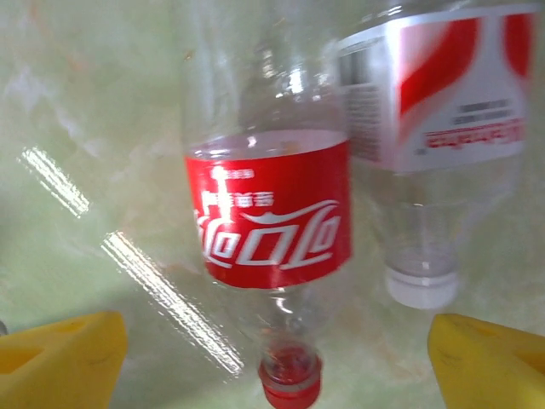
Q1. How should the gripper move sideways to line up with the white-and-red-labelled bottle @ (443, 95): to the left or to the right?
A1. right

Q2. If the fingertips moved straight toward the red-labelled bottle @ (268, 214) and could travel 2 inches, would they fall short of it? Reply YES or NO.
A2. NO

Q3. The white-and-red-labelled bottle @ (443, 95) won't move. To reach it, does the red-labelled bottle @ (268, 214) go up or down in the image?
A3. up

